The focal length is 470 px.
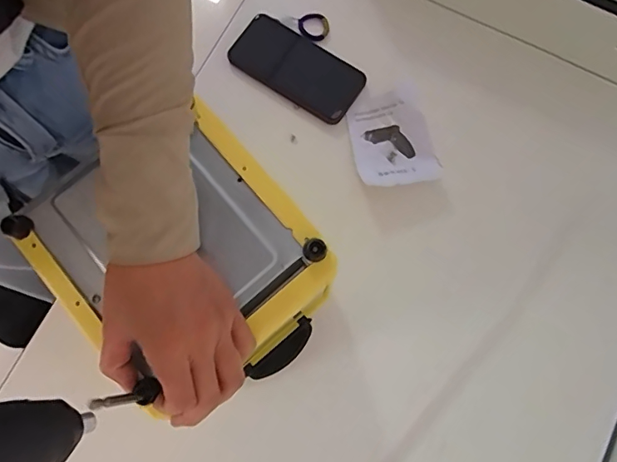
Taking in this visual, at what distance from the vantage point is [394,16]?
0.629 meters

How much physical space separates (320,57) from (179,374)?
0.431m

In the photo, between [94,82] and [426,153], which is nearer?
[94,82]

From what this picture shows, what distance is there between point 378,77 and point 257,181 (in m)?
0.272

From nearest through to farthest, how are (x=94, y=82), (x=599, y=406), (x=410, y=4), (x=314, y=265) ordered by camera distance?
(x=94, y=82), (x=314, y=265), (x=599, y=406), (x=410, y=4)

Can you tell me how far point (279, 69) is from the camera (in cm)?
58.4

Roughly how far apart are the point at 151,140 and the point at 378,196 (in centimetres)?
31.0

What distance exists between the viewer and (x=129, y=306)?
1.034 feet

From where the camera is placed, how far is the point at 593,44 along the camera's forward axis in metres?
0.549

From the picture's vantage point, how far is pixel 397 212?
1.818 ft

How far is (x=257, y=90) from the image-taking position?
1.911 ft

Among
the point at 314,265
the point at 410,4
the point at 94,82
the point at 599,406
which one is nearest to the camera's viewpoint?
the point at 94,82

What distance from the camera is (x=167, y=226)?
312 millimetres

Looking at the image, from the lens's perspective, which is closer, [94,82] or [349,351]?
[94,82]

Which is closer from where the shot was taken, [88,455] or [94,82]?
[94,82]

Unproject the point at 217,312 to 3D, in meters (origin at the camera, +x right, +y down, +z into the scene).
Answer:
(-0.065, 0.058, 0.336)

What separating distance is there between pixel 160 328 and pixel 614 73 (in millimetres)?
587

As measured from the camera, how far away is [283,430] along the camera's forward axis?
0.559m

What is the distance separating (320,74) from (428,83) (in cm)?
13.9

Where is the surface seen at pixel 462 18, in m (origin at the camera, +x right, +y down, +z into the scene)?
(0.198, -0.273, 0.605)

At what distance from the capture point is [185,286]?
1.077 ft

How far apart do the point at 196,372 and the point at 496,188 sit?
0.429 meters

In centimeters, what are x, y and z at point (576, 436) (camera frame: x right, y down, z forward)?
(30.5, 23.3, 53.9)
